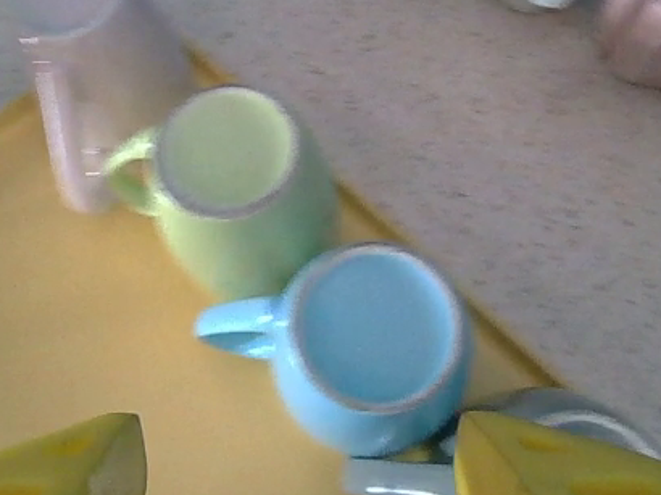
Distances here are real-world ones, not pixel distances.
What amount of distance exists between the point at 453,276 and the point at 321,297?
12.9 cm

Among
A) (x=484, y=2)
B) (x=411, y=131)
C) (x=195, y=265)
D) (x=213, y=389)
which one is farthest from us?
(x=484, y=2)

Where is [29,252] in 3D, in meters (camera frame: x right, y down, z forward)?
(-0.161, 0.003, 0.329)

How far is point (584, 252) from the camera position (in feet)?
1.07

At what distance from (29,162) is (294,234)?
192mm

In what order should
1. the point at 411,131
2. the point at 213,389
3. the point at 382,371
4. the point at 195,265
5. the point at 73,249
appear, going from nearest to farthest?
the point at 382,371 < the point at 195,265 < the point at 213,389 < the point at 73,249 < the point at 411,131

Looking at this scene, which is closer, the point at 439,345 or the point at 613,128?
the point at 439,345

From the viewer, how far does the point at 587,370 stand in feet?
1.01

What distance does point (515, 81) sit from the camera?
1.184 feet

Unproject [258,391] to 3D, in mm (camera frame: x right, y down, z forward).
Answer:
(-35, 68, 304)

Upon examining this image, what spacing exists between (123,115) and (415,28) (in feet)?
0.61

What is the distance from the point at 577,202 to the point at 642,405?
10.3 centimetres

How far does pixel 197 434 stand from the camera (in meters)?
0.30

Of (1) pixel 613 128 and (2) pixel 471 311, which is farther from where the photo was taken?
(1) pixel 613 128

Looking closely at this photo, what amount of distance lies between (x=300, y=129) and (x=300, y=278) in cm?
6.0

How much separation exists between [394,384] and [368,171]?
164 millimetres

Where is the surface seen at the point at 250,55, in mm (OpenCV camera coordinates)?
(-48, -115, 371)

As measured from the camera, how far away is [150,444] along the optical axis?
0.30 m

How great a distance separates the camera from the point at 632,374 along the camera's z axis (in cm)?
30.7

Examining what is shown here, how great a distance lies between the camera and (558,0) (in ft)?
0.97

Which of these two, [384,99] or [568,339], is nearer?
[568,339]

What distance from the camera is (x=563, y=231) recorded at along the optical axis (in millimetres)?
331

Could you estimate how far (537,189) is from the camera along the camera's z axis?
13.33 inches
